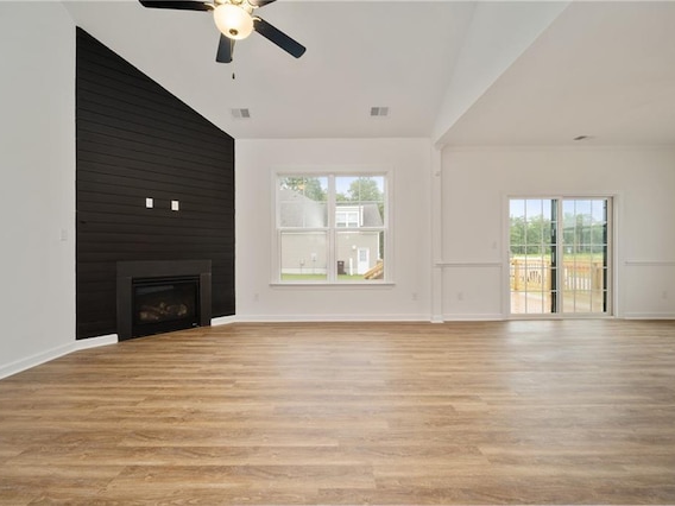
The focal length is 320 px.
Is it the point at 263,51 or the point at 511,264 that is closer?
the point at 263,51

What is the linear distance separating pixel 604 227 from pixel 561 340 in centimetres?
260

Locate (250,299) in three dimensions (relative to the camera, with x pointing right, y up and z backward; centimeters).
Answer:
(-138, -73, -497)

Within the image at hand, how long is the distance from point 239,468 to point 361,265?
381cm

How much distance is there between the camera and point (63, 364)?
2.96 metres

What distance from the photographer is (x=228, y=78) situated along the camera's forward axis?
3919 mm

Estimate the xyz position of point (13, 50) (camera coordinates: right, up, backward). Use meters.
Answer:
(-2.91, 1.82, -2.76)

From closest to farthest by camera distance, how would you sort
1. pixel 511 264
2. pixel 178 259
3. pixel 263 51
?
pixel 263 51 < pixel 178 259 < pixel 511 264

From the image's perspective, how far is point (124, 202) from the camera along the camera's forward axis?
3.76 metres

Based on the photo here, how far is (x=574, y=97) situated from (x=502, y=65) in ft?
3.74

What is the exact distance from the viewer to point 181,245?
4.34 meters

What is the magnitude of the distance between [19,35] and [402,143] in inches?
177

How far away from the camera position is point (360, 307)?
16.5ft

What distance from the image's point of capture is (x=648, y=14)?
2.09m

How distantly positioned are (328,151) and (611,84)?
333cm

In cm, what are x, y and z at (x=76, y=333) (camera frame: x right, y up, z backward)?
(-286, -88, -340)

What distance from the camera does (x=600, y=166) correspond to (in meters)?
5.19

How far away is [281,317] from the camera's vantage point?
4977 millimetres

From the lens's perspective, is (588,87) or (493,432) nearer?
(493,432)

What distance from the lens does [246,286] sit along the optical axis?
16.3 ft

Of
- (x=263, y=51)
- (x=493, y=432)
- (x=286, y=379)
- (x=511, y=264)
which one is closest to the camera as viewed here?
(x=493, y=432)

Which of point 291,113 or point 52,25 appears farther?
point 291,113

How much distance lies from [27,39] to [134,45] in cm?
96
